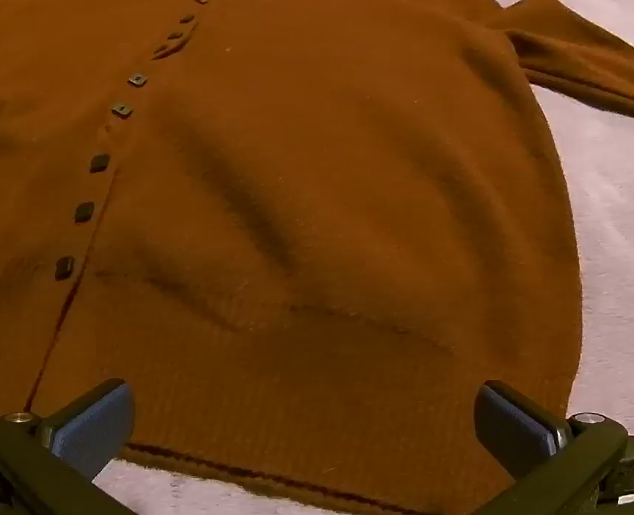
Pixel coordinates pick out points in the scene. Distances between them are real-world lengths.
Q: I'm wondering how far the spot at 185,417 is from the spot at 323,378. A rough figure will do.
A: That's roughly 5 cm.
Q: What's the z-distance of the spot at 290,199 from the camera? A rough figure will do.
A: Roughly 23 cm.
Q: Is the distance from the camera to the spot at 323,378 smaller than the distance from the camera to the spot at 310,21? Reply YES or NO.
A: YES
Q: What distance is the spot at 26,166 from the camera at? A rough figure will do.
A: Looks like 25 cm.
